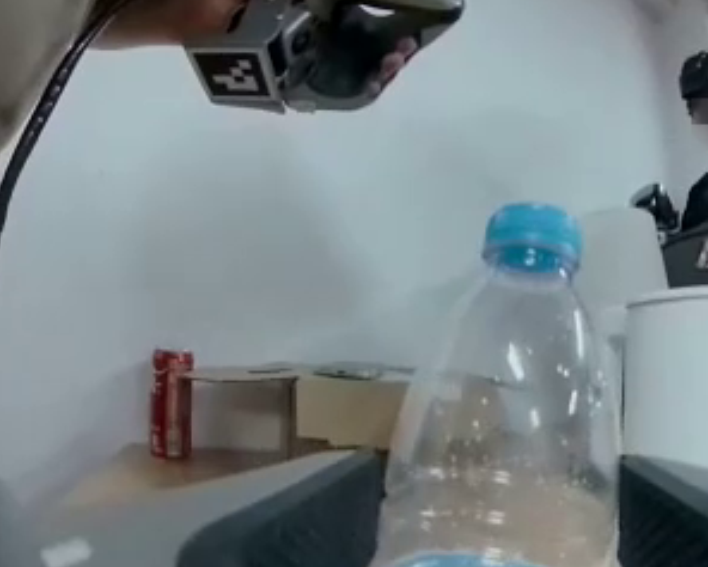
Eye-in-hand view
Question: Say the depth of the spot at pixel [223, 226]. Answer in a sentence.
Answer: The spot at pixel [223, 226] is at a depth of 23.6 inches.

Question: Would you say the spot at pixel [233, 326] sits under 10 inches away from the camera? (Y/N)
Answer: N.

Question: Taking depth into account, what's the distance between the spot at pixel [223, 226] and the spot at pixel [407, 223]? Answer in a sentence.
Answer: The direct distance between the spot at pixel [223, 226] and the spot at pixel [407, 223] works out to 12.3 inches.

